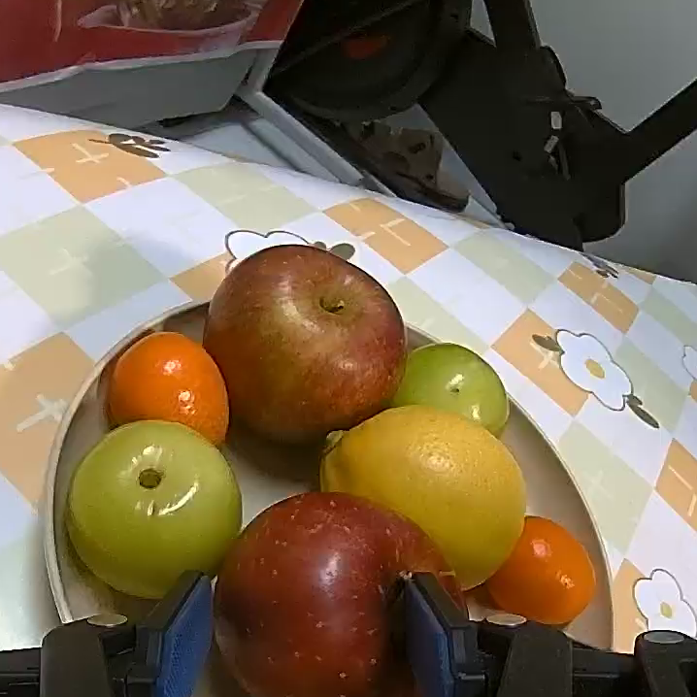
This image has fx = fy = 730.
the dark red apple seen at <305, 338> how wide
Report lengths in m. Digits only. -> 0.061
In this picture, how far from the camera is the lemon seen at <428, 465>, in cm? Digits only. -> 20.5
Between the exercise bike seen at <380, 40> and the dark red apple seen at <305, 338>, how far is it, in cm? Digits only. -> 114.3
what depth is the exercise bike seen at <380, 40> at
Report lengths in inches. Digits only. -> 45.3
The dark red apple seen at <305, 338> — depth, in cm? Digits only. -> 21.4
